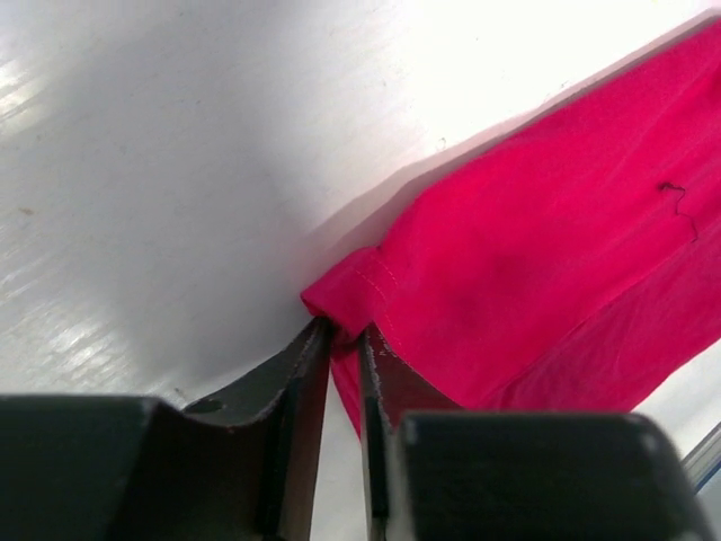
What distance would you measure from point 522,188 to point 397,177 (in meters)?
0.053

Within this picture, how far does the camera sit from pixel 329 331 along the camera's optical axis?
147 millimetres

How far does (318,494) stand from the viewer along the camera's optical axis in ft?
0.609

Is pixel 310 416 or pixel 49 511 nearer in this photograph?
pixel 49 511

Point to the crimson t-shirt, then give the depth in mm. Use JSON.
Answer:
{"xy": [541, 249], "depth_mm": 183}

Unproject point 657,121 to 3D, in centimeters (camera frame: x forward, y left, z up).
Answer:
(18.3, -12.5, 6.4)

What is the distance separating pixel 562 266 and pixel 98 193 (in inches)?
6.91

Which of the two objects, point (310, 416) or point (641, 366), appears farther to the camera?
point (641, 366)

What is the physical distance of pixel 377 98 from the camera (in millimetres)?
130

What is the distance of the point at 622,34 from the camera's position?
6.51 inches

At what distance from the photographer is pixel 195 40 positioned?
103mm

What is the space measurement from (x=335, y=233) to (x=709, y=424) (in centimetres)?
43.9

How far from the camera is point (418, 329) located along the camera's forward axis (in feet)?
0.554

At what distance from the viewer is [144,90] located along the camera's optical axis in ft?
0.335

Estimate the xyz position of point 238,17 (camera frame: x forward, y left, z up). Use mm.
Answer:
(106, 29, 62)

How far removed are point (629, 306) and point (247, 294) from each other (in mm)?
202

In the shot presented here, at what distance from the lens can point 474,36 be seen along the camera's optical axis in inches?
5.40

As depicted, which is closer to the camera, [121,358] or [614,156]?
[121,358]
